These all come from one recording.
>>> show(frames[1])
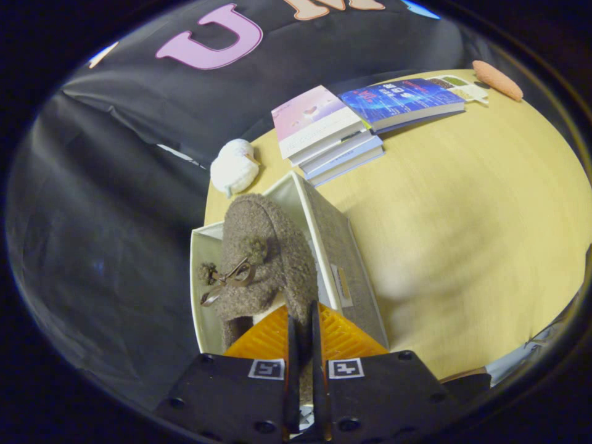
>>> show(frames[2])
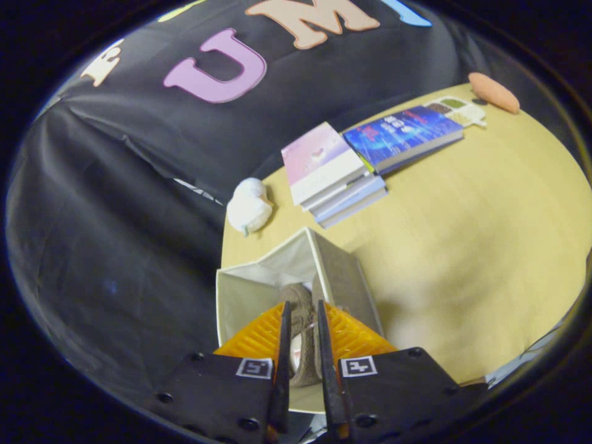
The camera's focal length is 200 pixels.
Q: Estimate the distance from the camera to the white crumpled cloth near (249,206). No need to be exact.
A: Approximately 51 centimetres
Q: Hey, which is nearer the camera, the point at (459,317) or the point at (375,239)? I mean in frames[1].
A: The point at (459,317)
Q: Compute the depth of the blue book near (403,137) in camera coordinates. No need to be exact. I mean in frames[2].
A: Approximately 35 centimetres
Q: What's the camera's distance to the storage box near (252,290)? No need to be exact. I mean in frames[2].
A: Approximately 33 centimetres
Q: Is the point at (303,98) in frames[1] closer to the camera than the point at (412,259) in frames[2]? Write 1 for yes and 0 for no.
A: 0
